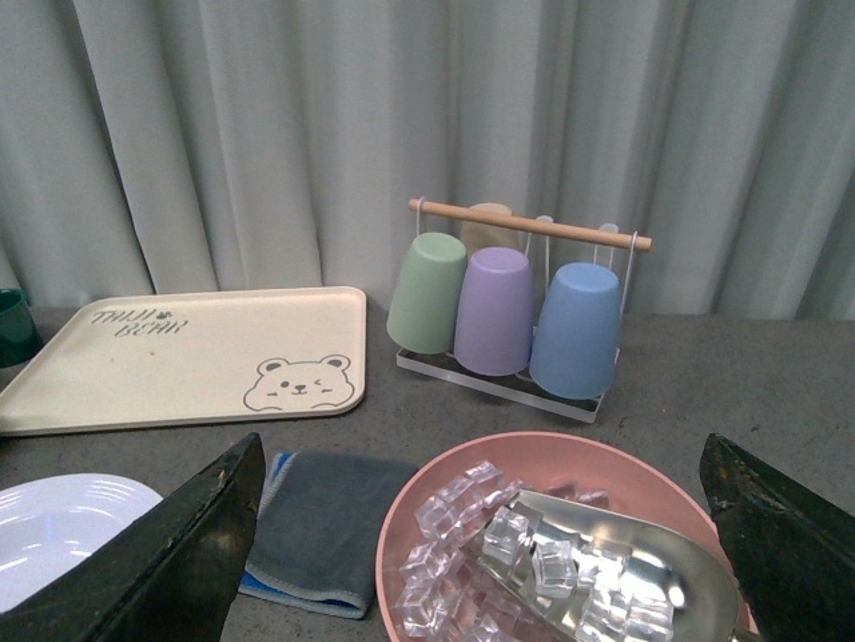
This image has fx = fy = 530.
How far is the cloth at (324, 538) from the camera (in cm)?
43.3
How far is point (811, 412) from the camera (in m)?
0.551
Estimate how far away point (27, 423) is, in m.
0.532
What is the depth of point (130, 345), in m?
0.648
